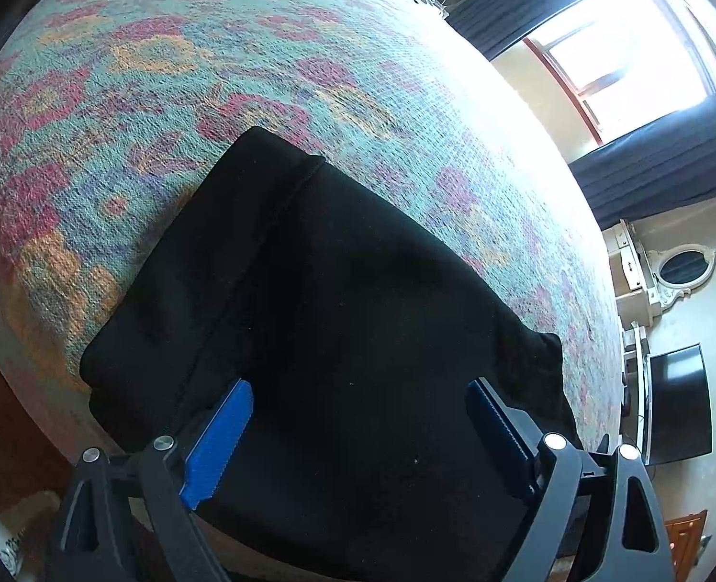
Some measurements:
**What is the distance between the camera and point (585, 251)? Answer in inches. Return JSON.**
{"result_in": 26.5}

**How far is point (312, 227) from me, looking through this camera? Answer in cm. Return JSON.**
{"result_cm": 12.3}

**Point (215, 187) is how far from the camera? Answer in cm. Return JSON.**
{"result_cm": 10.2}

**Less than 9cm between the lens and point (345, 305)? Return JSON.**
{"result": false}

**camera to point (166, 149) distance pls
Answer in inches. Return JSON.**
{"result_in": 4.2}

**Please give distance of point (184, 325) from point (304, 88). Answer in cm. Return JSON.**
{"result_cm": 18.1}

